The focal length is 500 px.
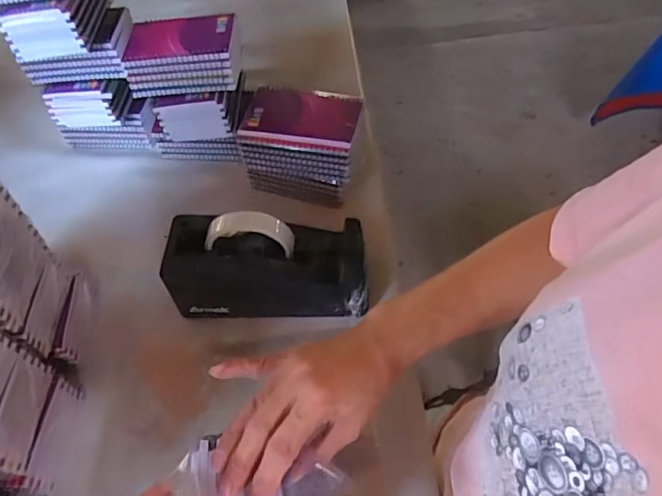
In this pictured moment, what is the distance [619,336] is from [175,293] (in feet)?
1.271

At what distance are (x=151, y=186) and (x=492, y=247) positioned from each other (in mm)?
467

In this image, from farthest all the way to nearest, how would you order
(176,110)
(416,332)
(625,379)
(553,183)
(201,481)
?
(553,183)
(176,110)
(416,332)
(201,481)
(625,379)

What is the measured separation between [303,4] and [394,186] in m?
0.800

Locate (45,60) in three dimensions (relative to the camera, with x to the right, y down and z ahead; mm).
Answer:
(-347, -229, 566)

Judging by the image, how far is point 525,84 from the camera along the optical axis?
1904 mm

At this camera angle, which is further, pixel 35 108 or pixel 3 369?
pixel 35 108

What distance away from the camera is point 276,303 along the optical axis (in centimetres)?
52.4

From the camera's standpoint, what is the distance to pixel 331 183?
0.591m

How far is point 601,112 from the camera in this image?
165.0cm

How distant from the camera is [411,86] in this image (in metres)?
1.907

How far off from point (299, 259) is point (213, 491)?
22.2 cm

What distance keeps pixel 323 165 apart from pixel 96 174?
1.124 ft

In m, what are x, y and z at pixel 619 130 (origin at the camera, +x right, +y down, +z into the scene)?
(0.945, -0.395, 1.700)

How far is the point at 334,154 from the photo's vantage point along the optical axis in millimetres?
541

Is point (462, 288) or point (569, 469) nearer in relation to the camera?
point (569, 469)

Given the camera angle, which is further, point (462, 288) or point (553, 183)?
point (553, 183)

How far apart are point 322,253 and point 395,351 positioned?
14.9cm

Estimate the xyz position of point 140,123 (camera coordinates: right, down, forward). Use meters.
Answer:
(-0.264, -0.173, 0.662)

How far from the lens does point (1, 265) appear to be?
0.389m

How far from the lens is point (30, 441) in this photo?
423mm

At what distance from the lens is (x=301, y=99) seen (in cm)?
57.8

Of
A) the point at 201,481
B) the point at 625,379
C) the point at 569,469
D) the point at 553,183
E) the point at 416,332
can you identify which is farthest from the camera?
the point at 553,183
